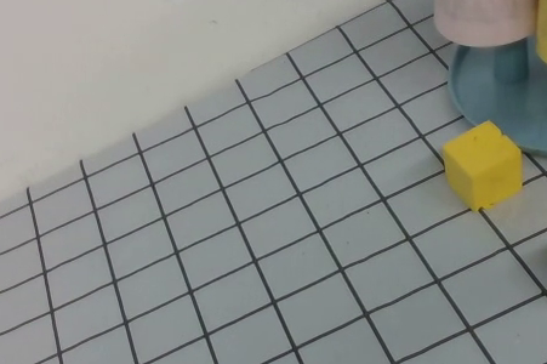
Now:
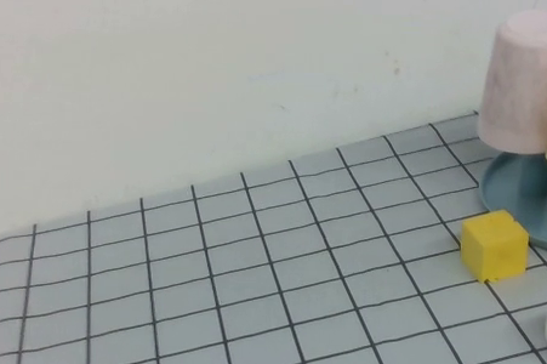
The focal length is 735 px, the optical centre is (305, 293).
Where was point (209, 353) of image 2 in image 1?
[191, 353]
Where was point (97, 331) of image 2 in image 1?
[67, 344]
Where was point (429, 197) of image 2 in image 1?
[402, 103]
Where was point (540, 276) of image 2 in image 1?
[539, 191]
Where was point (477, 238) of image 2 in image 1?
[464, 168]
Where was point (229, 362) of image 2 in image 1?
[215, 360]
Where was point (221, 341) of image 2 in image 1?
[202, 335]
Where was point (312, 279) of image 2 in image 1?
[287, 238]
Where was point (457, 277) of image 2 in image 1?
[447, 208]
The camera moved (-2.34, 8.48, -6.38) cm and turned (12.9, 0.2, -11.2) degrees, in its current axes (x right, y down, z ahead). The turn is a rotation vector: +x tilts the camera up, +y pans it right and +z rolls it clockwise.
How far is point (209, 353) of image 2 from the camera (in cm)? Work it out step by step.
In image 1: (191, 353)
Lens distortion: small
Corrected for the turn = (191, 353) rotated by (-12.9, -0.2, 11.2) degrees = (157, 499)
Disparity in y = 499 - 353 = 146 px
Pixels from centre = 499 - 293 = 206 px
Depth = (focal length · move down - pixels from centre · move ahead) / disparity = (735 · 8.48 - 206 · (-6.38)) / 146 = (6232.8 - (-1314.28)) / 146 = 7547.08 / 146 = 51.7 cm
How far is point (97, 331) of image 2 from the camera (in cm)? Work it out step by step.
In image 1: (67, 344)
Lens distortion: small
Corrected for the turn = (67, 344) rotated by (-12.9, -0.2, 11.2) degrees = (34, 465)
Disparity in y = 465 - 331 = 134 px
Pixels from centre = 465 - 293 = 172 px
Depth = (focal length · move down - pixels from centre · move ahead) / disparity = (735 · 8.48 - 172 · (-6.38)) / 134 = (6232.8 - (-1097.36)) / 134 = 7330.16 / 134 = 54.7 cm
